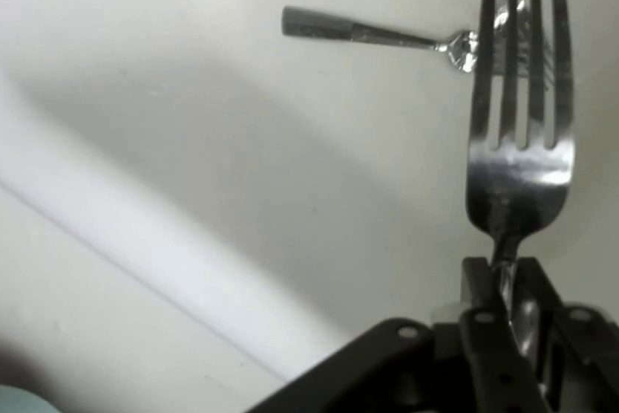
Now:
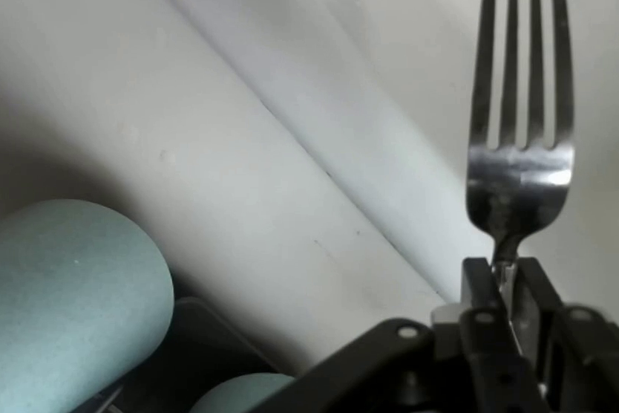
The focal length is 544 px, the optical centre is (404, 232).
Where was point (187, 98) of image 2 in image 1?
[66, 276]
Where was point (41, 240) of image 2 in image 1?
out of view
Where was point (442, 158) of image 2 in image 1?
[293, 296]
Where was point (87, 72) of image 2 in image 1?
out of view
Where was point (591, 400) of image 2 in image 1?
on the gripper
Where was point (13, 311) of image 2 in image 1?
out of view
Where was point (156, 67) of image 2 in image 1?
[34, 255]
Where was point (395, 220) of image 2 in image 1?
[263, 354]
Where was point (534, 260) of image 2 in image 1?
on the gripper
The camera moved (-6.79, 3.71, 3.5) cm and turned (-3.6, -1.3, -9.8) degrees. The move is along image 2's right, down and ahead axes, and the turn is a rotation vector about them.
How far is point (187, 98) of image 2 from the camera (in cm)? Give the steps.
In image 1: (66, 276)
Lens distortion: small
Without the rotation = (66, 276) rotated by (3.6, 1.3, 9.8) degrees = (83, 185)
Shift in x = 83 - 187 = -104 px
Pixels from centre = 83 - 404 = -321 px
Depth = (focal length · move right - pixels from centre · move ahead) / shift = (544 · (-6.79) - (-321) · 3.5) / (-104) = (-3693.76 - (-1123.5)) / (-104) = -2570.26 / (-104) = 24.7 cm
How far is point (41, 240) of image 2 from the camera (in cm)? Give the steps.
In image 1: out of view, so can't triangulate
Depth by eye ≈ 20.8 cm
